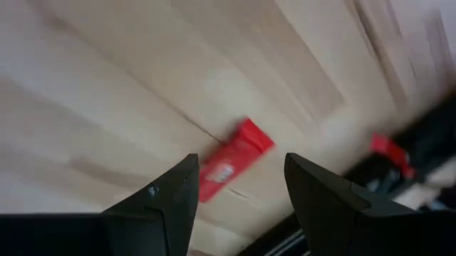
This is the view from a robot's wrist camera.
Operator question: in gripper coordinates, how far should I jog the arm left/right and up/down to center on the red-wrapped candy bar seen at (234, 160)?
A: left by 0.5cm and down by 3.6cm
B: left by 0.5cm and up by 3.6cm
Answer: A
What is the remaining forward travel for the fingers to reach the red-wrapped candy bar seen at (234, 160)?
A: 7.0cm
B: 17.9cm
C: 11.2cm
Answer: A
